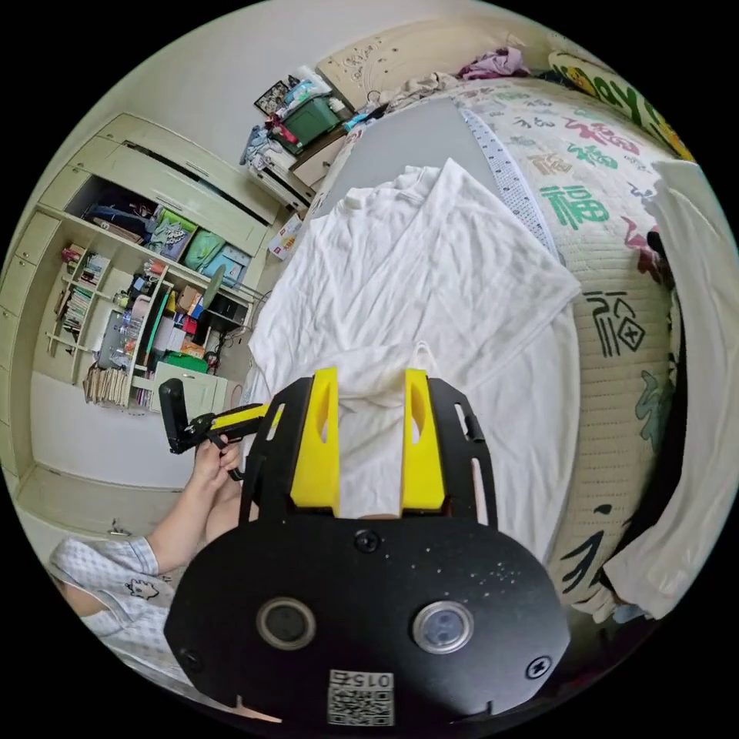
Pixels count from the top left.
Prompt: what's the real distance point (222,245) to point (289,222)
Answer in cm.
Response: about 82.4 cm

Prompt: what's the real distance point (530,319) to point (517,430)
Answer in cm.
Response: about 11.5 cm

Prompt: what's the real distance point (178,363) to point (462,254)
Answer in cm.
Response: about 244.9 cm

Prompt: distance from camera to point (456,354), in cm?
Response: about 23.0 cm

